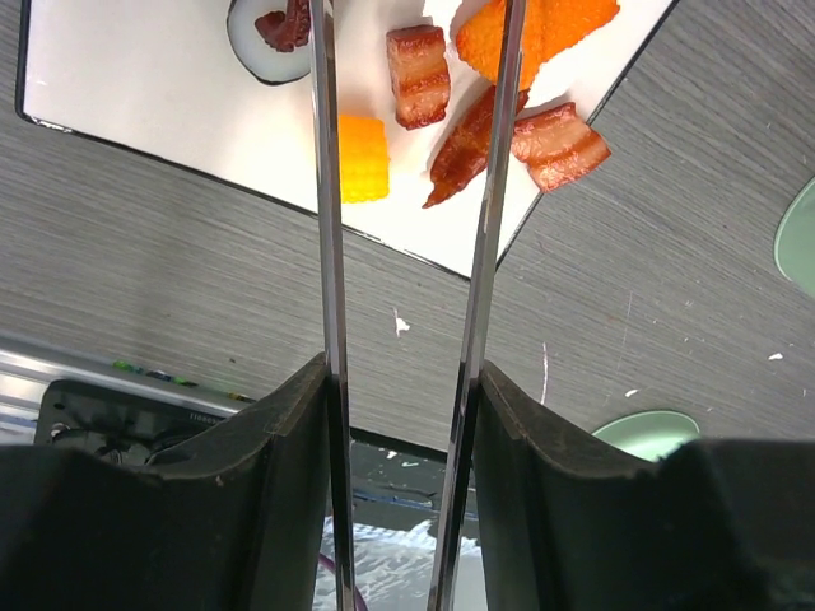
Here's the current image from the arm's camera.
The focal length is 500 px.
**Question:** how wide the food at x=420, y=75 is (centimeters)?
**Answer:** Around 2.2 cm

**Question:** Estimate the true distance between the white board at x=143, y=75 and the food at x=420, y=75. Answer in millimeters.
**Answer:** Around 105 mm

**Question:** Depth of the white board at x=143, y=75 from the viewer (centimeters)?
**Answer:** Around 18.6 cm

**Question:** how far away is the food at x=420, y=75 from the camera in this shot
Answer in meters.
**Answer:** Around 0.189 m

